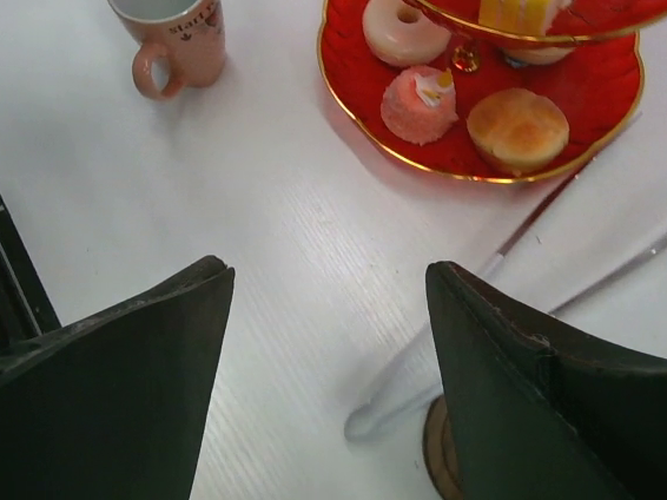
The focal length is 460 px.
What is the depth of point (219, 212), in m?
0.330
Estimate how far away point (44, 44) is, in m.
0.382
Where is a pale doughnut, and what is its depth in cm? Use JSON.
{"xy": [402, 37], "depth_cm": 34.0}
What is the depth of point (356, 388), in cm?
29.0
